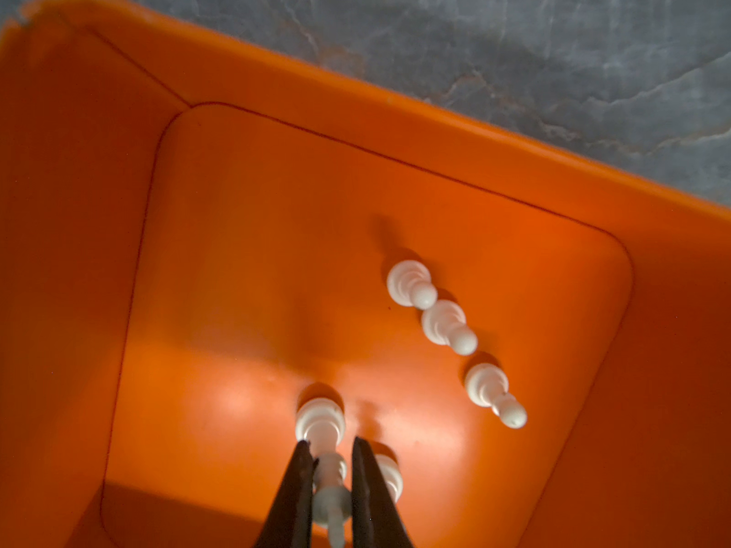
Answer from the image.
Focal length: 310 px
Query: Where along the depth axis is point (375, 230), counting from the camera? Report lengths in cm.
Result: 11.2 cm
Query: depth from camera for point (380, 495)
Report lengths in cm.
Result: 7.0 cm
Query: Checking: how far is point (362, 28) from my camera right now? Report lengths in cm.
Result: 10.5 cm
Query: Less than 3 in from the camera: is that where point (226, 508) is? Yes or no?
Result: no
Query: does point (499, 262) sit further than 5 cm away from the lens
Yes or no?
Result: yes
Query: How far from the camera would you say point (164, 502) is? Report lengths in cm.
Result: 12.1 cm
